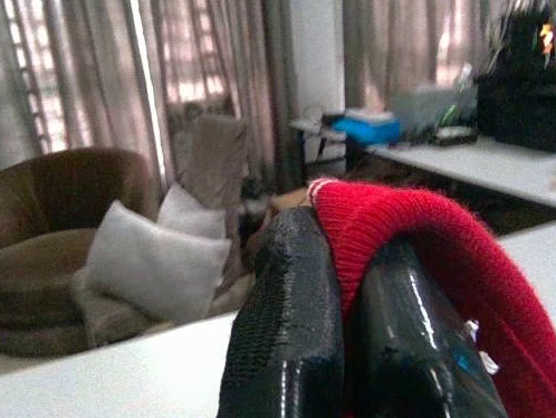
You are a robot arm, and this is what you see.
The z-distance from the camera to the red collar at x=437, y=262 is 0.080 meters.
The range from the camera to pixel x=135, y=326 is 1.137 meters.
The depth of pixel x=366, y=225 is 0.071 meters.
